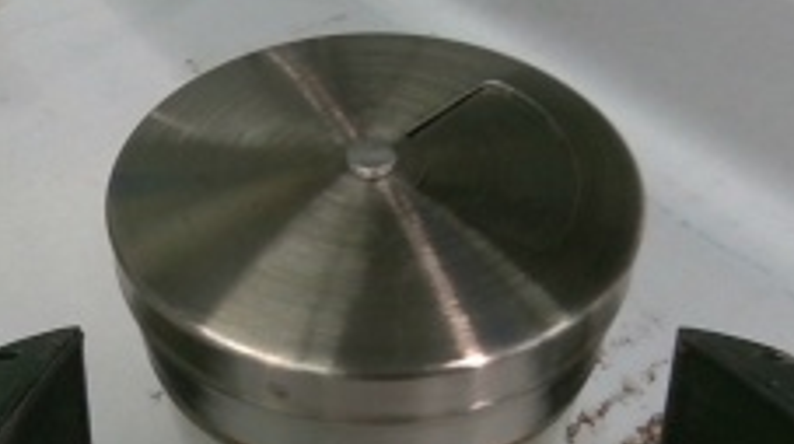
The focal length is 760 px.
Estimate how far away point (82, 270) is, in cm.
20.9
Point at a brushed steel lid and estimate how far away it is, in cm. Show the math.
Pixel: (379, 201)
Opposite edges: (117, 251), (634, 251)
Apparent span = 634 - 117 = 517 px
True span ≈ 4.3 cm
Depth = focal length × true span / apparent span = 760 × 4.3 / 517 = 6.3 cm
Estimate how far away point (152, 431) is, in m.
0.173
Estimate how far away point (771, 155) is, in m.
0.227
